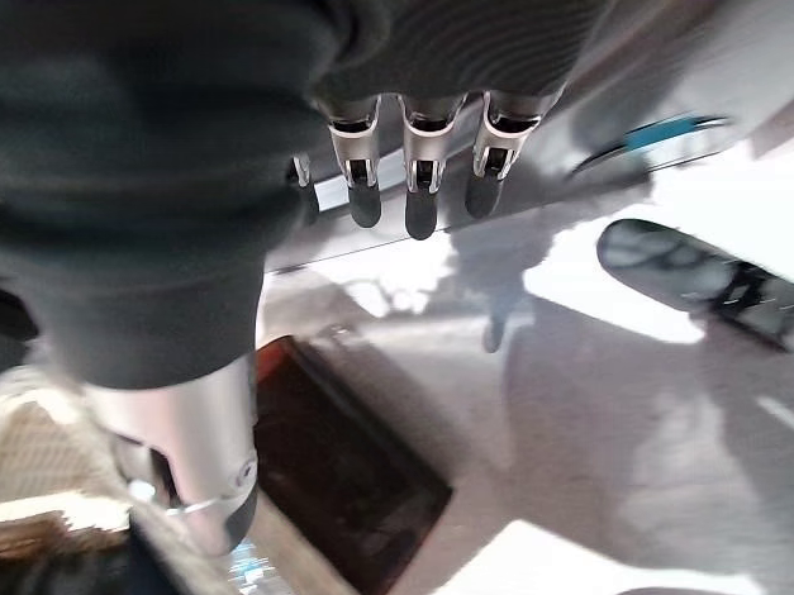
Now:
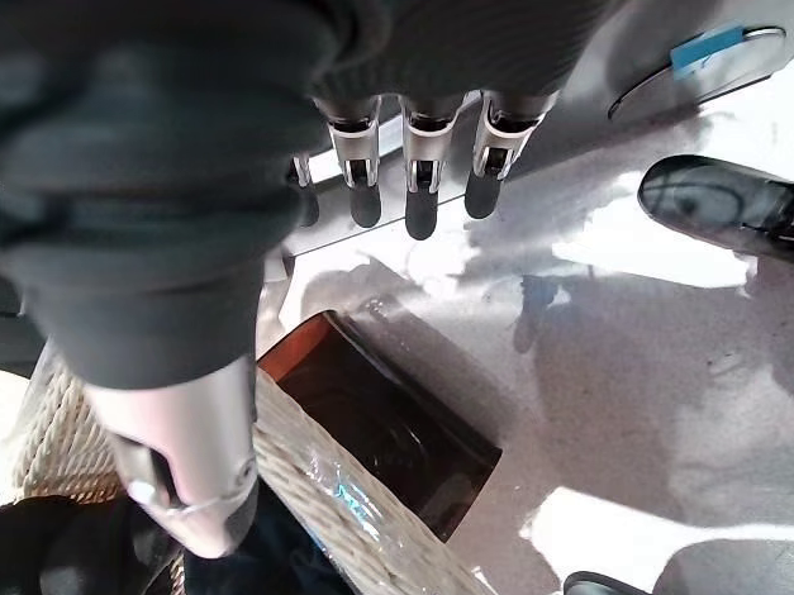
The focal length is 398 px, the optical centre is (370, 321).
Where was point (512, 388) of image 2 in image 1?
[467, 426]
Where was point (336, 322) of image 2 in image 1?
[294, 347]
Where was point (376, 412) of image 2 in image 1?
[330, 446]
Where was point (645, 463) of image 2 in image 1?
[589, 510]
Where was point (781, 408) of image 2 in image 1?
[718, 466]
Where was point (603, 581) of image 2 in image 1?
out of view
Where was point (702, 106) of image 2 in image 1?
[661, 169]
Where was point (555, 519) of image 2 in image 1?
[499, 559]
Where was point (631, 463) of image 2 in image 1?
[576, 509]
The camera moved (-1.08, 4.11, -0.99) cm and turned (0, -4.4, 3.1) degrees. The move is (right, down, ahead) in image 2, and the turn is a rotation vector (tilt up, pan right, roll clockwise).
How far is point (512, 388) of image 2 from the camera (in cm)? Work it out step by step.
Match in image 1: (467, 426)
Lens distortion: small
With the camera's turn undone = (467, 426) rotated by (0, 4.4, -3.1) degrees = (506, 422)
Shift in y = 422 - 388 = 34 px
Pixels from centre = 422 - 321 = 101 px
Depth = (focal length * move down - pixels from centre * move ahead) / shift = (398 * 4.11 - 101 * (-0.99)) / 34 = (1635.78 - (-99.99)) / 34 = 1735.77 / 34 = 51.1 cm
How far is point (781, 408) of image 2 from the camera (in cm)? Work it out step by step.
Match in image 1: (718, 466)
Lens distortion: small
With the camera's turn undone = (718, 466) rotated by (0, 4.4, -3.1) degrees = (784, 456)
Shift in y = 456 - 408 = 48 px
Pixels from centre = 456 - 321 = 135 px
Depth = (focal length * move down - pixels from centre * move ahead) / shift = (398 * 4.11 - 135 * (-0.99)) / 48 = (1635.78 - (-133.65)) / 48 = 1769.43 / 48 = 36.9 cm
